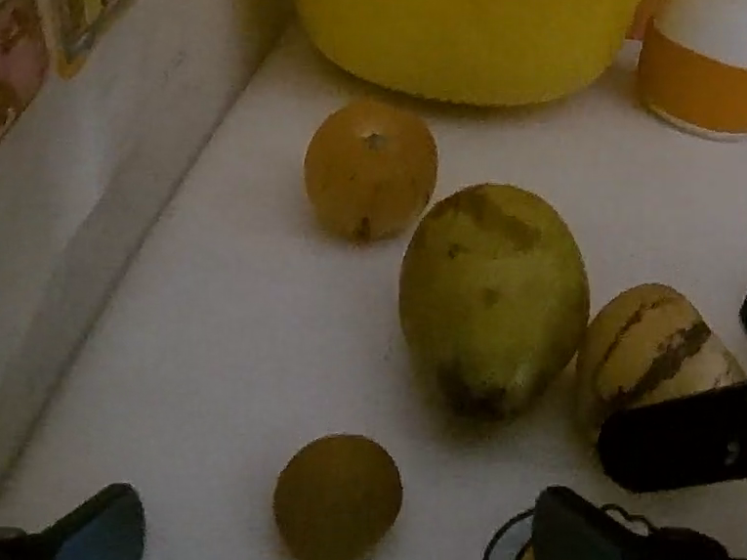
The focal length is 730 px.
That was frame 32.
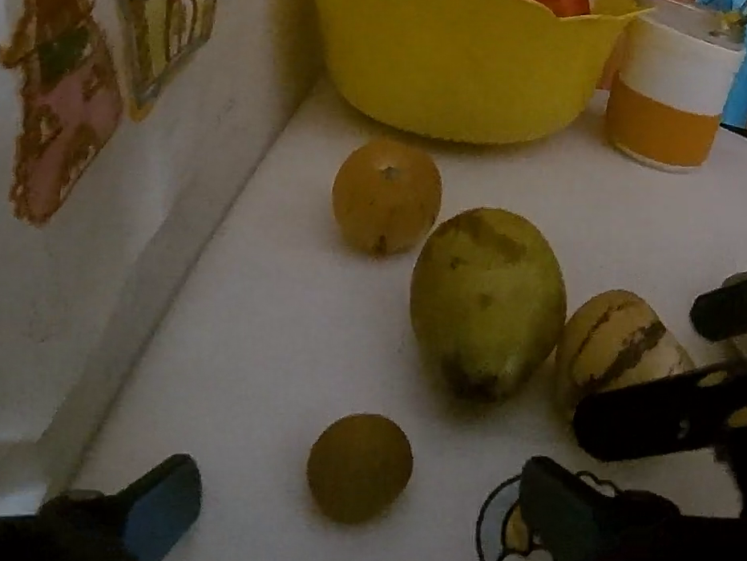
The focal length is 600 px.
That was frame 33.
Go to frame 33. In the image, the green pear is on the right.
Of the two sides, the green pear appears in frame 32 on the right.
